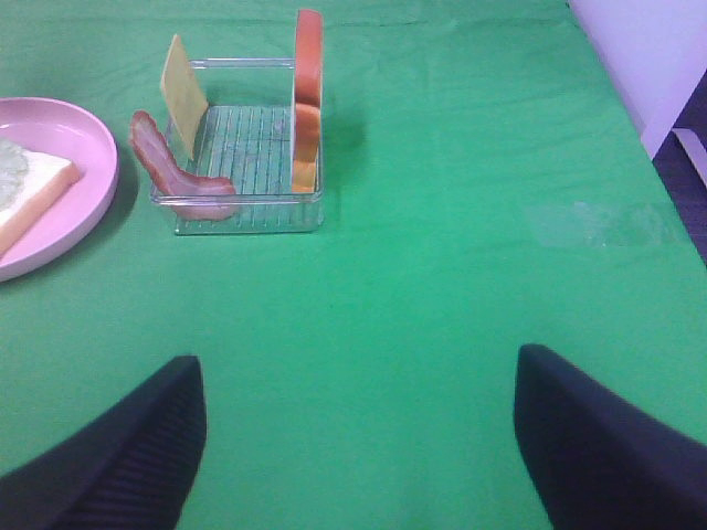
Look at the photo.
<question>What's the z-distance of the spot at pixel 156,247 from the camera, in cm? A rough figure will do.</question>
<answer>Depth: 44 cm.</answer>
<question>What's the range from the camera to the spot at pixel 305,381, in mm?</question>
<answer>Roughly 373 mm.</answer>
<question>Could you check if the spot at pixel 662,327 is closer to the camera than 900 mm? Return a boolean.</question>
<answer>true</answer>
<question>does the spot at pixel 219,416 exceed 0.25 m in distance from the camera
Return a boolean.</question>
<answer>true</answer>
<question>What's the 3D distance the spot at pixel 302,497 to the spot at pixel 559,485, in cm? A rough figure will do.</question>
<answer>Close to 26 cm.</answer>
